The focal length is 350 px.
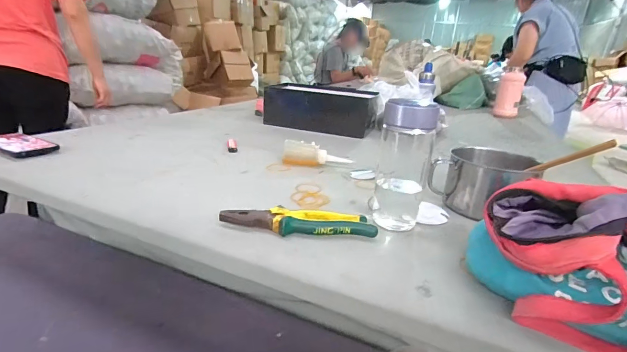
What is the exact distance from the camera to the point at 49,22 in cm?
120.3

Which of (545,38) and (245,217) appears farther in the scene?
(545,38)

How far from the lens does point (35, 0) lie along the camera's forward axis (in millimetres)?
1149

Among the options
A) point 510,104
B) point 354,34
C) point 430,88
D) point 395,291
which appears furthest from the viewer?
point 354,34

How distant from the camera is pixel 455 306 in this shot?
13.41 inches

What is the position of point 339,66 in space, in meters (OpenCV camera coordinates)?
(0.190, -0.813, 2.572)

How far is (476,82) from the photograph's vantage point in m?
1.688

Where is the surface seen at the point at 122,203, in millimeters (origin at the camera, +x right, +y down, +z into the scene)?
(-280, 41, 507)

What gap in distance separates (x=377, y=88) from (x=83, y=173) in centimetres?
91.5

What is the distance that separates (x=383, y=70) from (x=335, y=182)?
124.6cm

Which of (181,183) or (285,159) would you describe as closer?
(181,183)

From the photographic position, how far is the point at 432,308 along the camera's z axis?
0.337 metres

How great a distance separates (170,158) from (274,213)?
32.3 cm

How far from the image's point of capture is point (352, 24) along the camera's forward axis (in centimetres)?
255.6

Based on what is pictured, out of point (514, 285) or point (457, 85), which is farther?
point (457, 85)

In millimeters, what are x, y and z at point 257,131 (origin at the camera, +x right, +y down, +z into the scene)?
(-152, -121, 934)

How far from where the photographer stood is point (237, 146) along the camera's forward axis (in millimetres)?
790

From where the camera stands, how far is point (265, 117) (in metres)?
1.050

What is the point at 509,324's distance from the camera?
1.051 feet

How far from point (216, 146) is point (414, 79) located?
29.84 inches

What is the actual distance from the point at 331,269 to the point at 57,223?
711 millimetres

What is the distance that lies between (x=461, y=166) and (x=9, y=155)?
0.769 meters

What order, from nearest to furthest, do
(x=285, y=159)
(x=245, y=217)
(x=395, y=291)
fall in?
(x=395, y=291) → (x=245, y=217) → (x=285, y=159)
